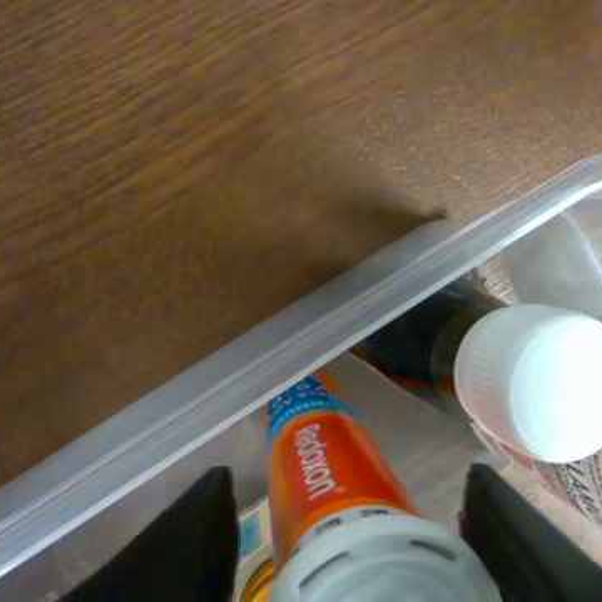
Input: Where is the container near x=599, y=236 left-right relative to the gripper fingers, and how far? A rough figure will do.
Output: About 0.07m to the right.
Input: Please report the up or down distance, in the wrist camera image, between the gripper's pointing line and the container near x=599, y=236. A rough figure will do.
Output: Estimate: 0.02m up.
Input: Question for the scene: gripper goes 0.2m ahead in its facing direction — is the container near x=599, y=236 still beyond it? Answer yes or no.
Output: No
